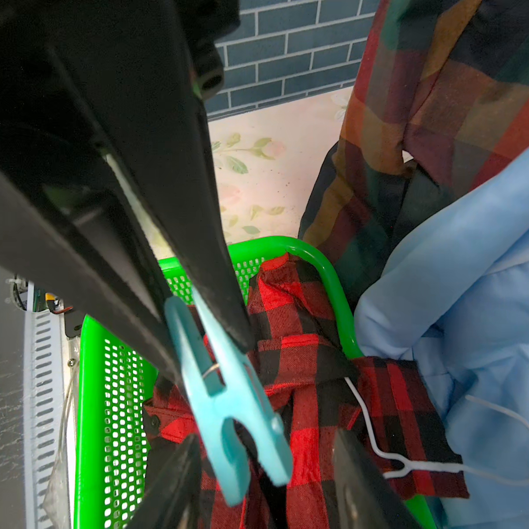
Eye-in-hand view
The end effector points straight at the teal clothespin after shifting 0.5 in left and 1.0 in up.
